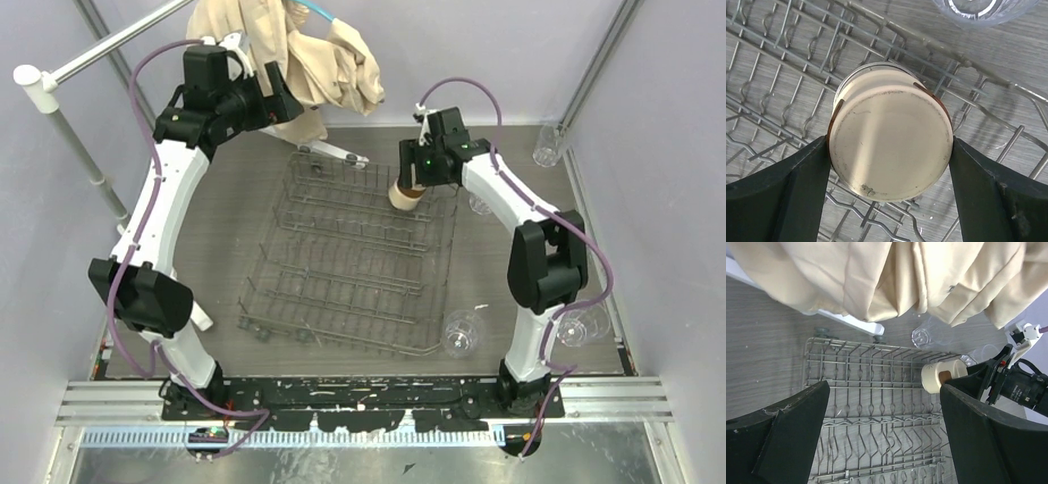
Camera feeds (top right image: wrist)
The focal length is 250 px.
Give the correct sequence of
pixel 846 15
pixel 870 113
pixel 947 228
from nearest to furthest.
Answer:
pixel 870 113, pixel 846 15, pixel 947 228

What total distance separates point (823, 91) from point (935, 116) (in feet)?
0.614

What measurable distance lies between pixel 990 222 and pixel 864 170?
6.4 cm

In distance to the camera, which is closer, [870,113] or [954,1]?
[870,113]

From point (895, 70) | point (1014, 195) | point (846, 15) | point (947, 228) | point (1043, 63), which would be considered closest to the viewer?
point (1014, 195)

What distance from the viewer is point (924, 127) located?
0.406 feet

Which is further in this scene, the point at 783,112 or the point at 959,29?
the point at 783,112

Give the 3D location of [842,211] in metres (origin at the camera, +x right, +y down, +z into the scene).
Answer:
(-0.054, 0.110, 0.311)

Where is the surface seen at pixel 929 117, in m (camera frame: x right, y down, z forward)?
(0.021, -0.002, 0.123)

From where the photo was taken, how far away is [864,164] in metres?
0.127

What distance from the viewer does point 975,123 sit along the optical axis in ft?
0.837

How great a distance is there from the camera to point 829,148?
12.6cm

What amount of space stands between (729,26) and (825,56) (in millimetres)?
122

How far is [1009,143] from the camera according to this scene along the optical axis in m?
0.252

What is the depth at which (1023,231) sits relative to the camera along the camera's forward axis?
0.064 meters

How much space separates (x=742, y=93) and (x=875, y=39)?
17.6 cm

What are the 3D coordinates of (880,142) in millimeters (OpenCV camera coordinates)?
(-3, 10, 124)

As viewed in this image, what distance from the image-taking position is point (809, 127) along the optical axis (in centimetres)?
29.6

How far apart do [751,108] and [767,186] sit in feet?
0.869

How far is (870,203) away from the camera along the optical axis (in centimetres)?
30.1

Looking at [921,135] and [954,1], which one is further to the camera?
[954,1]

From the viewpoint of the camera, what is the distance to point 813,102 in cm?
28.8

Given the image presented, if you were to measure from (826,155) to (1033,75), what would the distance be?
20.7 centimetres
